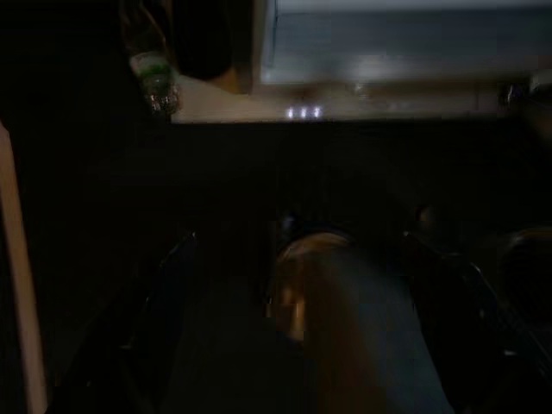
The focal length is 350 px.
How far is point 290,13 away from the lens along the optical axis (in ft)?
1.116

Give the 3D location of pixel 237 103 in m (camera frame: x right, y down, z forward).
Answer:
(-0.076, -0.191, 0.651)

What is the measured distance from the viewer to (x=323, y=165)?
0.686 m

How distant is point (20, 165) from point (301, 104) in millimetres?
523

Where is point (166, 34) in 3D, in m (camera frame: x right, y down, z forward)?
(-0.196, -0.300, 0.609)

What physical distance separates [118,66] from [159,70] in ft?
0.335

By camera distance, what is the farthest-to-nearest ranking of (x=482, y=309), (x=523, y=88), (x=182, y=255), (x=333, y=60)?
1. (x=523, y=88)
2. (x=333, y=60)
3. (x=182, y=255)
4. (x=482, y=309)

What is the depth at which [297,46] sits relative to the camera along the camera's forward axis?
45.2cm

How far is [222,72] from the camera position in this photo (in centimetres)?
63.4

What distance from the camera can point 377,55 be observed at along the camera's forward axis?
0.516m

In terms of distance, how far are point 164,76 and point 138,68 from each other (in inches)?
1.61

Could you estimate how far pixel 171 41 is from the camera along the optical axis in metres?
0.609

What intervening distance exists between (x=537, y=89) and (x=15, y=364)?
43.45 inches

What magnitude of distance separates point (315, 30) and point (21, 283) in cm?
67.6

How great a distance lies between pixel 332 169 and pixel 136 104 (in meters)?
0.381

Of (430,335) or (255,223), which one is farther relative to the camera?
(255,223)

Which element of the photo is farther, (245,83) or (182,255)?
(245,83)

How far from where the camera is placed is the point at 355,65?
22.00 inches

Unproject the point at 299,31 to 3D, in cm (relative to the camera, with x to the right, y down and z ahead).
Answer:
(2.4, -19.8, 39.6)

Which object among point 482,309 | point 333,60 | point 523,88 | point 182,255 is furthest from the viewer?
point 523,88

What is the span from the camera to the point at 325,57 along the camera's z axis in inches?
20.28

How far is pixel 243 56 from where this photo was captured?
1.304 ft

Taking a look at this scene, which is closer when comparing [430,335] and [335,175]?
[430,335]
